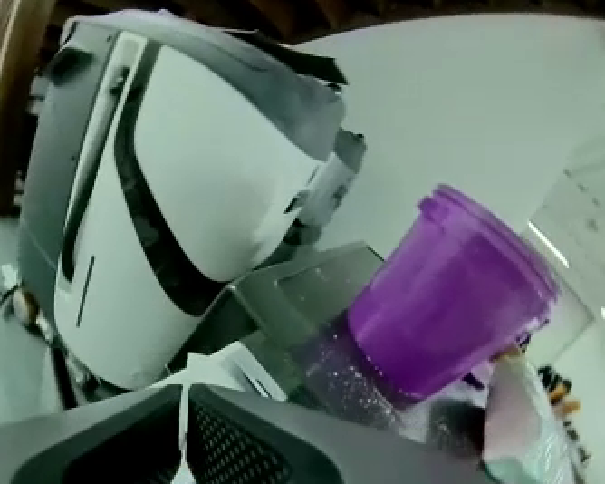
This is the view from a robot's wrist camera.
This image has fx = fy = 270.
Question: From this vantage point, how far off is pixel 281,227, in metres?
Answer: 0.640 metres.

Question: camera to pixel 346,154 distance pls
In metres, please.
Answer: 1.144 metres.

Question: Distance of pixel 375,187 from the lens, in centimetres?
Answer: 159.3 centimetres.

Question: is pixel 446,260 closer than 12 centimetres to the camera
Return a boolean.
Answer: False

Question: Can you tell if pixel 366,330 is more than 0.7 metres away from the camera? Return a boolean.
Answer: False

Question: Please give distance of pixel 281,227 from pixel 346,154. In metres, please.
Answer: 0.638 metres.

